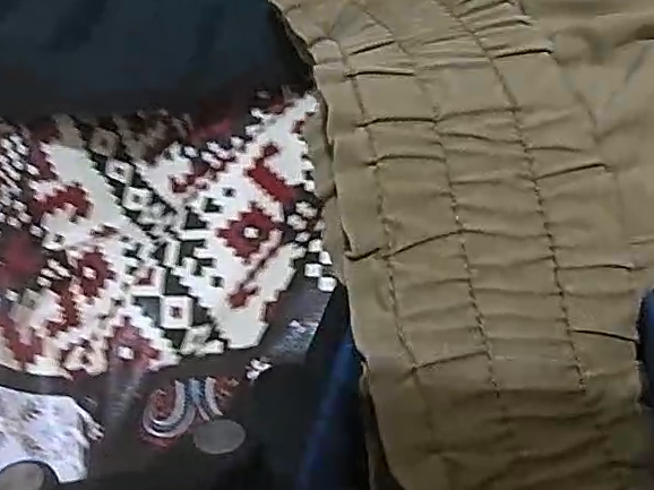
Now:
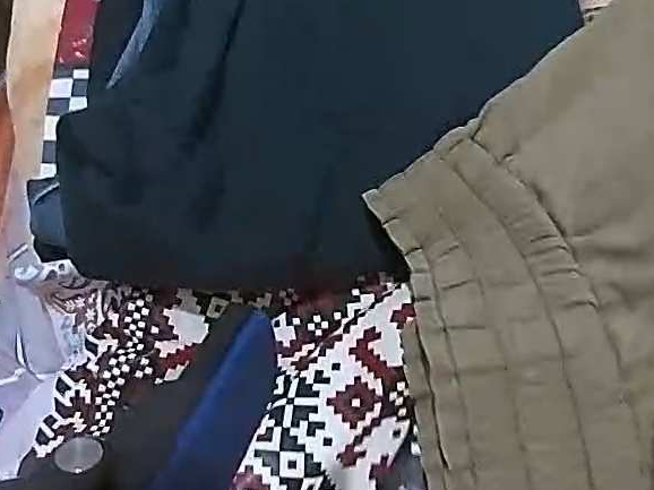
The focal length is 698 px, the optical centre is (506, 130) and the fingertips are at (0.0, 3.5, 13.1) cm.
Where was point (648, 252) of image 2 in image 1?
[617, 3]
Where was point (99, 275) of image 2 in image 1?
out of view
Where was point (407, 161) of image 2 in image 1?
out of view
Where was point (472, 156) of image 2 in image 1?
out of view
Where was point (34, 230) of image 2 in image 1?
out of view
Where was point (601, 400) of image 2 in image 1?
[567, 172]
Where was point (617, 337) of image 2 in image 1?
[585, 96]
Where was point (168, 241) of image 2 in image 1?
[44, 60]
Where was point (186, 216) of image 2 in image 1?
[64, 29]
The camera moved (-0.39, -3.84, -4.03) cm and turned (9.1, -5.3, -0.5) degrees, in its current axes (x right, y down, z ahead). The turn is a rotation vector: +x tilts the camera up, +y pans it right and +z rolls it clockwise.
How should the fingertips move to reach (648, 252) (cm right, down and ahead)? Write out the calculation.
Same point in image 1: (617, 3)
Lens distortion: small
Without the rotation = (617, 3) rotated by (-9.1, 5.3, 0.5) degrees = (683, 115)
Shift in y = 115 - 252 = -137 px
Pixels from centre = 115 - 130 = -15 px
Depth = (focal length * move down - pixels from centre * move ahead) / shift = (698 * (-3.84) - (-15) * (-4.03)) / (-137) = (-2680.32 - 60.45) / (-137) = -2740.77 / (-137) = 20.0 cm
Right of the camera: about 4.2 cm
Down from the camera: about 3.6 cm
Offset = (right, down, depth) - fingertips = (4.2, 3.6, 20.0) - (0.0, 3.5, 13.1) = (4.2, 0.1, 6.9) cm
Would the fingertips close on that exact spot? no
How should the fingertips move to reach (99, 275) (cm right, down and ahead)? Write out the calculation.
Same point in image 1: out of view, so can't triangulate
Depth by eye: about 25.5 cm
Right of the camera: about -17.3 cm
Down from the camera: about 6.2 cm
Offset = (right, down, depth) - fingertips = (-17.3, 6.2, 25.5) - (0.0, 3.5, 13.1) = (-17.3, 2.7, 12.4) cm
Would the fingertips close on that exact spot? no
